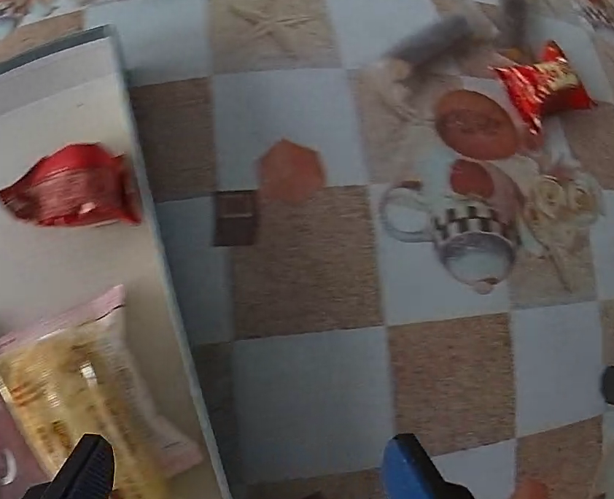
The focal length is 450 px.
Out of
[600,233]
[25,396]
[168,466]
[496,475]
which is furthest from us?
[600,233]

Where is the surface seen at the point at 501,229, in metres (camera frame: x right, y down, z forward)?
(0.097, -0.013, 0.209)

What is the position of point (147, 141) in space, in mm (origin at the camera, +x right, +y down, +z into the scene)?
(-72, -52, 195)

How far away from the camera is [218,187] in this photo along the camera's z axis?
194mm

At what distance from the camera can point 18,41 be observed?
0.649 feet

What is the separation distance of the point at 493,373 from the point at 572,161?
0.436 ft

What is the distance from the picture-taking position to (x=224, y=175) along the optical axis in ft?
0.643

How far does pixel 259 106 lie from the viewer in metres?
0.205

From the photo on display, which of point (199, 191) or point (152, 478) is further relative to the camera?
point (199, 191)

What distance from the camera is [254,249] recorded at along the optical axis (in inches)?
7.50

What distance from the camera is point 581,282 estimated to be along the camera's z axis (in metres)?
0.211

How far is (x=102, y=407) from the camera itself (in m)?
0.132

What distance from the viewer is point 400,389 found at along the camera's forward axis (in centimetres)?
18.7

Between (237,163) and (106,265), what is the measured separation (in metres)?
0.073

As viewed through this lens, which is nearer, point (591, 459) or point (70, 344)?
point (70, 344)

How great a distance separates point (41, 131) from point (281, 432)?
0.593 feet

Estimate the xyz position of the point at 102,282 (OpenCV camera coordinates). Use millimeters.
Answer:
(-85, 12, 174)

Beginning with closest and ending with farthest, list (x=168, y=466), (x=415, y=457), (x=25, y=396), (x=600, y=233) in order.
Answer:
1. (x=415, y=457)
2. (x=25, y=396)
3. (x=168, y=466)
4. (x=600, y=233)

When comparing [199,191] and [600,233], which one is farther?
[600,233]

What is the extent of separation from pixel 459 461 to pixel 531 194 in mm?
139

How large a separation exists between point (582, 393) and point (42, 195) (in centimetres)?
27.5

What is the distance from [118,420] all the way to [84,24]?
207 mm

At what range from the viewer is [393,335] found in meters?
0.191
